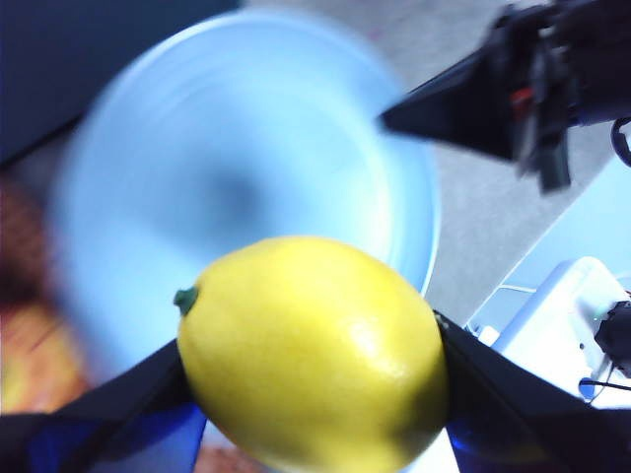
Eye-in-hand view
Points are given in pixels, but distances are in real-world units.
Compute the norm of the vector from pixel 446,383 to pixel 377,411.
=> 25 millimeters
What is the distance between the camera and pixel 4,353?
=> 227 millimeters
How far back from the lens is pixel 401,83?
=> 420 millimeters
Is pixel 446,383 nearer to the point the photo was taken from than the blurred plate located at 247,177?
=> yep
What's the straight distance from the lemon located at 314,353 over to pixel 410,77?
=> 390 millimeters
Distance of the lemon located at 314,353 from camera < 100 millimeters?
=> yep
